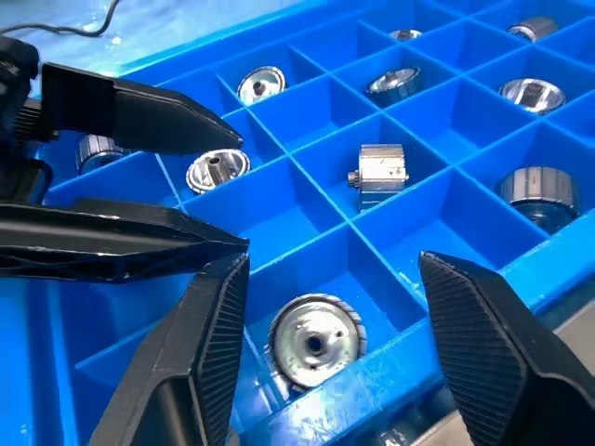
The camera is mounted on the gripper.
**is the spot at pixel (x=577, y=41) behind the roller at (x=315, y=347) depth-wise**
Yep.

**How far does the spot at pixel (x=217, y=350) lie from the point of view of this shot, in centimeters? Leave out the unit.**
7.0

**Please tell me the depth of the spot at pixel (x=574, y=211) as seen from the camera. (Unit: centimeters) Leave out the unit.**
15.4

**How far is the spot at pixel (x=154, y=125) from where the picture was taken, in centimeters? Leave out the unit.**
15.2

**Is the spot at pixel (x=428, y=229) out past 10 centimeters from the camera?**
Yep.

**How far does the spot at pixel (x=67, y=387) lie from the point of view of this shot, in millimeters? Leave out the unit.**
115

